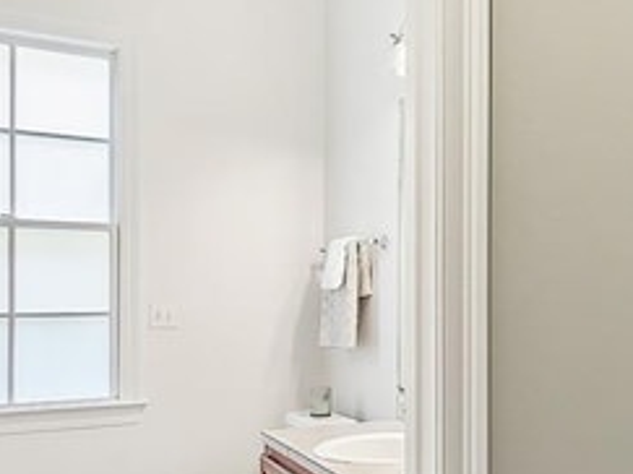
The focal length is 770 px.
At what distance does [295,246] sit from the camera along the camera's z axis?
3893mm

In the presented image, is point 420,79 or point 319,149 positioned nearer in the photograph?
point 420,79

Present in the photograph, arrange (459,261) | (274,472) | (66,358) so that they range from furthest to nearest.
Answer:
(66,358) → (274,472) → (459,261)

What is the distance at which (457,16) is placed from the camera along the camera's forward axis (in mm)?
1298

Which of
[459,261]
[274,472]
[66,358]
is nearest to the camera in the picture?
[459,261]

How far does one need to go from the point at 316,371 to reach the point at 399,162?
4.14ft

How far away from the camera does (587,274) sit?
1368 millimetres

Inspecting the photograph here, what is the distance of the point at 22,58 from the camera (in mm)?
3684

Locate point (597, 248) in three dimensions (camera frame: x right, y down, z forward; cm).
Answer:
(53, 2, 138)

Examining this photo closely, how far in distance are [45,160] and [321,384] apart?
61.5 inches

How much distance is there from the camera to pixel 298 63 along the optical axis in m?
3.94

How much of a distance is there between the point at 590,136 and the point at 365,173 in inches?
83.9

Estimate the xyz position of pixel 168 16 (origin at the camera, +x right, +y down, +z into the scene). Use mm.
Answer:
(-607, -961, 3754)

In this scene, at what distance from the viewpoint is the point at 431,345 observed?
127cm

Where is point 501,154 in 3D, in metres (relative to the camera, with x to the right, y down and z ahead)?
(0.32, -0.14, 1.32)

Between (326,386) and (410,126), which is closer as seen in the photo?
(410,126)

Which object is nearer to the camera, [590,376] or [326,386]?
[590,376]

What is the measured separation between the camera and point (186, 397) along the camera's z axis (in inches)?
144

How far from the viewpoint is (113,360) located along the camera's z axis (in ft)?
12.0

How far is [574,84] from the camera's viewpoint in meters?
1.38

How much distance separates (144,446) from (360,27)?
208cm

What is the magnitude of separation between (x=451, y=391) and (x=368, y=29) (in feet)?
8.26

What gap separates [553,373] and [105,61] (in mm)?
2935
